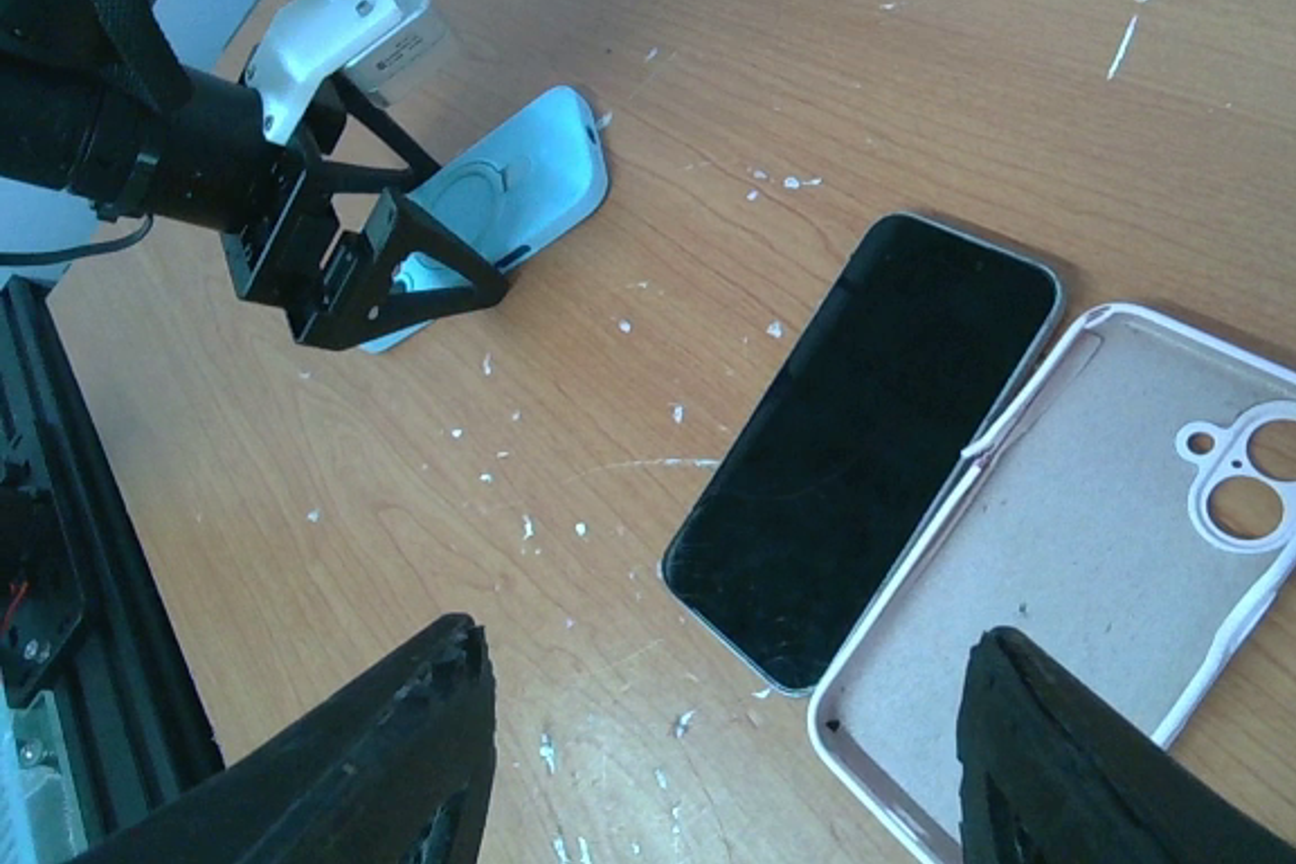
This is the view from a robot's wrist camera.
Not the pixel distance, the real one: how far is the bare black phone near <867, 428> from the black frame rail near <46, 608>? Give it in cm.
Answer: I'd say 47.1 cm.
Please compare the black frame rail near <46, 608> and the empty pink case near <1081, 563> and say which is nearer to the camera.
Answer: Looks like the empty pink case.
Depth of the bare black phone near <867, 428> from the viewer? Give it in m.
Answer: The camera is 0.270 m from the bare black phone near <867, 428>.
